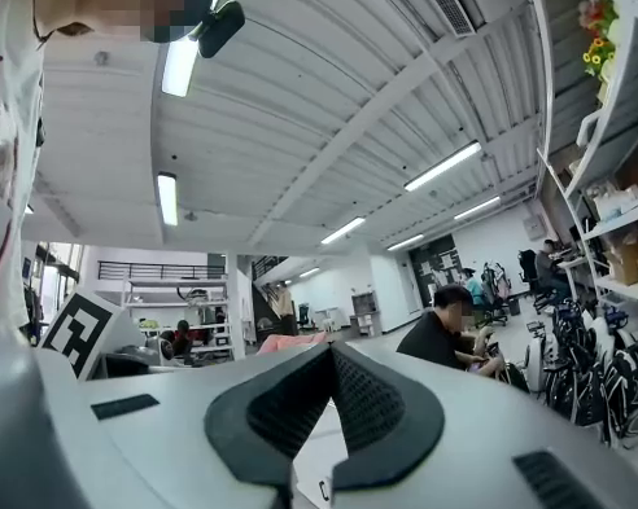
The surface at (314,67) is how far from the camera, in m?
1.283 m

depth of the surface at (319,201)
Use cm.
342.9 cm

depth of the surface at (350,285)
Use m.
5.443 m

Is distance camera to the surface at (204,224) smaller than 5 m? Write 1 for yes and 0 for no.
1

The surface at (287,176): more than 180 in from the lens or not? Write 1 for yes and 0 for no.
0

